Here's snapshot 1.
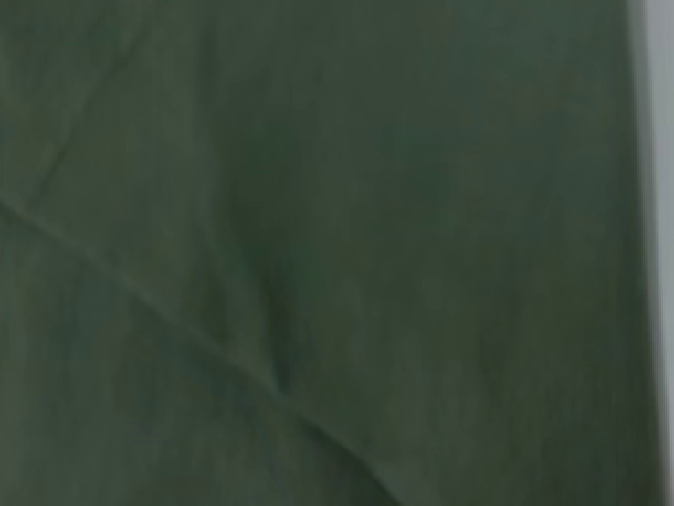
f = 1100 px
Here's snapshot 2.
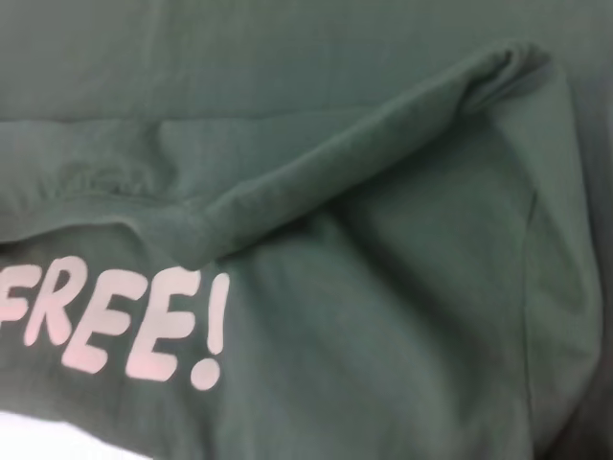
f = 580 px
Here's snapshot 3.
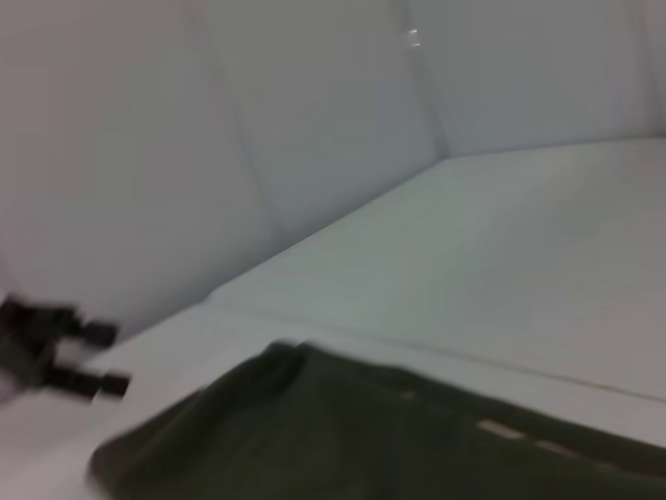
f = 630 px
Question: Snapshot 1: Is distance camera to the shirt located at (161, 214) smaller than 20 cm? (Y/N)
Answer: N

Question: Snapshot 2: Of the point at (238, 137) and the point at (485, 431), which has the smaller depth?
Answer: The point at (485, 431)

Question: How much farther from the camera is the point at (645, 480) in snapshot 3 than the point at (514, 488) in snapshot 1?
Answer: 13.0 cm

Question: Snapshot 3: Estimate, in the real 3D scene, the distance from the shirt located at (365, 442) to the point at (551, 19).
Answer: 75.5 cm

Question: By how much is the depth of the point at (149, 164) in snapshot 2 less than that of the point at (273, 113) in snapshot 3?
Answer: 68.1 cm

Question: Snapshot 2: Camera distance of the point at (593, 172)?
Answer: 21.5 cm

